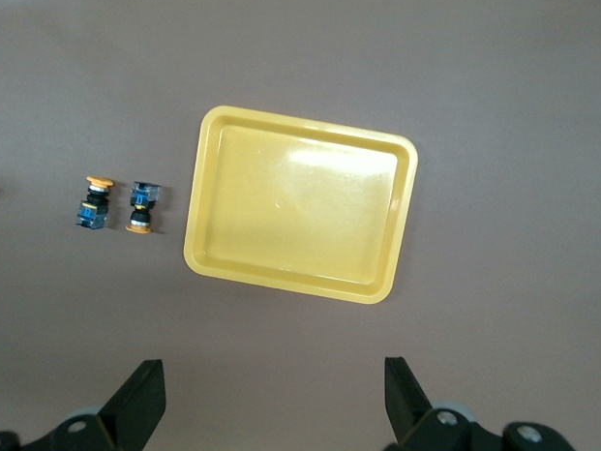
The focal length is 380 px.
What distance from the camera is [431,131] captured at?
581 mm

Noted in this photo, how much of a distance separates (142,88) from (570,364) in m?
0.826

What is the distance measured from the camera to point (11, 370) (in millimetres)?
649

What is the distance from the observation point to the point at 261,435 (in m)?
0.642

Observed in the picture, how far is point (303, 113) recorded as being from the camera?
0.586m

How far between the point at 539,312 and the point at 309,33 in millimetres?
575

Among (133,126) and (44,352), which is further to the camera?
(44,352)

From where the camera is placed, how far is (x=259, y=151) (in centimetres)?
59.4

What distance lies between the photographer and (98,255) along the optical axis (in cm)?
62.4

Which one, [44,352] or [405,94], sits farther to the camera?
[44,352]

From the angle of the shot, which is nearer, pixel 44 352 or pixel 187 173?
pixel 187 173

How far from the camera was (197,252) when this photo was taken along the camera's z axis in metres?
0.598

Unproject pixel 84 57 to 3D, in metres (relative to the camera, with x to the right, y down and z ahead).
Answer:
(-0.342, -0.267, 0.589)

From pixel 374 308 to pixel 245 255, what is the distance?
228 millimetres

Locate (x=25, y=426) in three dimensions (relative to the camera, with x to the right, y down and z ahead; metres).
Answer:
(-0.490, 0.358, 0.659)

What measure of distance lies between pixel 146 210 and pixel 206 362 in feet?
0.898

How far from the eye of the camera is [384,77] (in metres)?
0.575

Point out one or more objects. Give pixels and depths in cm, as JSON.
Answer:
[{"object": "yellow tray", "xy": [297, 208], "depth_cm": 60.2}]
